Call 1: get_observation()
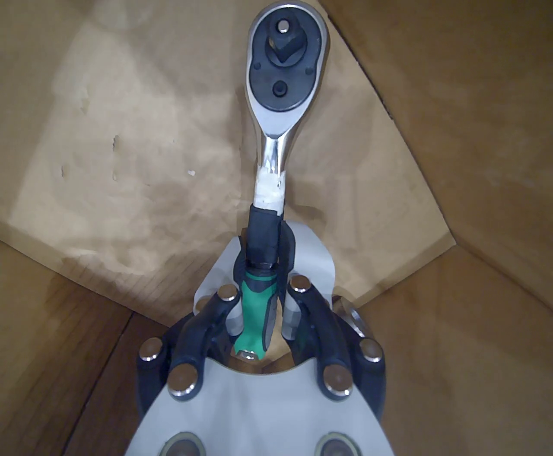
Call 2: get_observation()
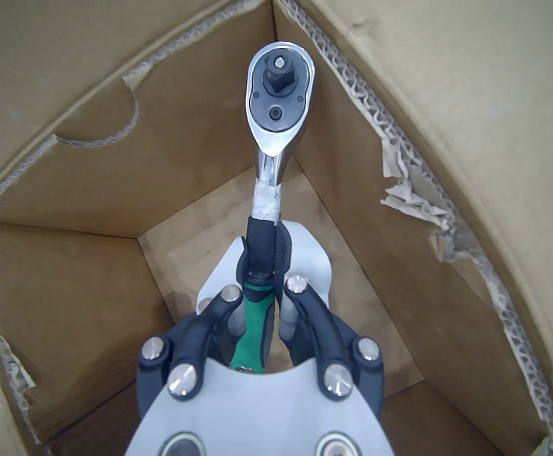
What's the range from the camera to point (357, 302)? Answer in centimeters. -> 21.8 cm
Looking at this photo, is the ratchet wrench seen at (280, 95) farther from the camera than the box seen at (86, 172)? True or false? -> False
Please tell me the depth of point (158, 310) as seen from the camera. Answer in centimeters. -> 23.7 cm
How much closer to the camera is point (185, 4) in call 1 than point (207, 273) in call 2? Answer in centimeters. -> 15.7 cm
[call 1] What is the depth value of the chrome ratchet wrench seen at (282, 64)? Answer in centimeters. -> 8.9 cm
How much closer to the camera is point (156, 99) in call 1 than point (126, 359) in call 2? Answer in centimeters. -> 7.2 cm
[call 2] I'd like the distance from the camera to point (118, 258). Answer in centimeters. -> 22.1 cm
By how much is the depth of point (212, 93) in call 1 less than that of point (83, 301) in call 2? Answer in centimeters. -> 6.0 cm
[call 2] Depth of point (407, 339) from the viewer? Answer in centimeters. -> 19.5 cm
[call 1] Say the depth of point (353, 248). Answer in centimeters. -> 16.0 cm
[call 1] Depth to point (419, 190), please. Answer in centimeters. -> 14.4 cm
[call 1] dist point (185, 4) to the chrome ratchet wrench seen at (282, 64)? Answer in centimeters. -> 5.3 cm
